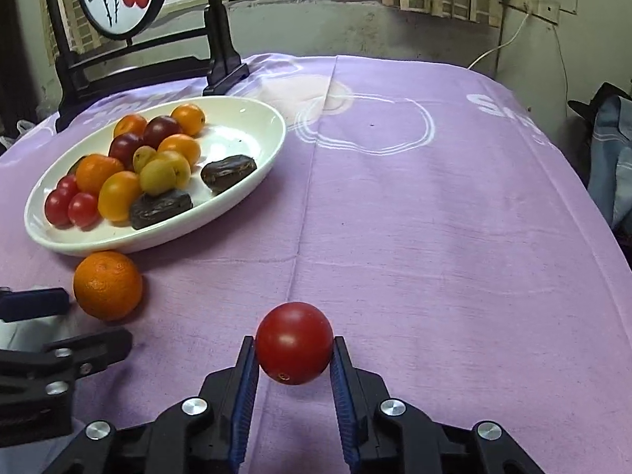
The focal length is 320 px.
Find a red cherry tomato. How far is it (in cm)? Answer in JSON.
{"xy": [294, 351], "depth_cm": 10.5}
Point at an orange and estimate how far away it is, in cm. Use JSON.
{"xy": [108, 285], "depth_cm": 15.8}
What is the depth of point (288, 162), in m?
0.27
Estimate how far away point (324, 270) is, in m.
0.19
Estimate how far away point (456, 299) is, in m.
0.16
